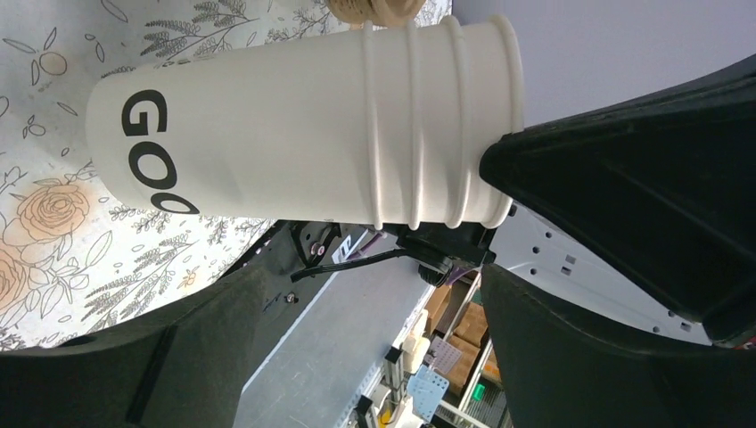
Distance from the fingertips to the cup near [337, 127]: five centimetres.
